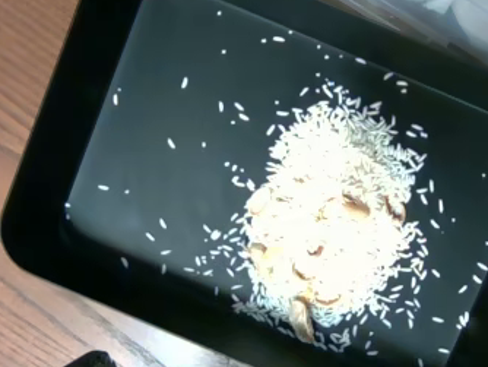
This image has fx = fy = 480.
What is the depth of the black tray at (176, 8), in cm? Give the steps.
Physical size ≈ 19.2 cm
Opposite edges: (225, 353), (360, 20)
Size in the image = √((360 - 225)² + (353 - 20)²) = 359 px
Depth = focal length · physical size / size in the image = 480 · 19.2 / 359 = 25.7 cm
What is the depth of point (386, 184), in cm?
27.6
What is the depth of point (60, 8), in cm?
28.1
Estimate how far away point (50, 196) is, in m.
0.272
